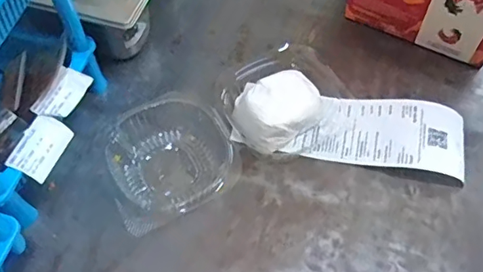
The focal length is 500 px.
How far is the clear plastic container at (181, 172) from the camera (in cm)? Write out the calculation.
Edges: (115, 201), (232, 143)
Real span ≈ 13.1 cm
Span in the image = √((232 - 115)² + (201 - 143)²) = 131 px
Distance from the camera = focal length × real span / span in the image = 500 × 13.1 / 131 = 50.0 cm
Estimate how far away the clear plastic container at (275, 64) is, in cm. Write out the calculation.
Edges: (219, 111), (329, 66)
Real span ≈ 12.4 cm
Span in the image = √((329 - 219)² + (111 - 66)²) = 119 px
Distance from the camera = focal length × real span / span in the image = 500 × 12.4 / 119 = 52.1 cm
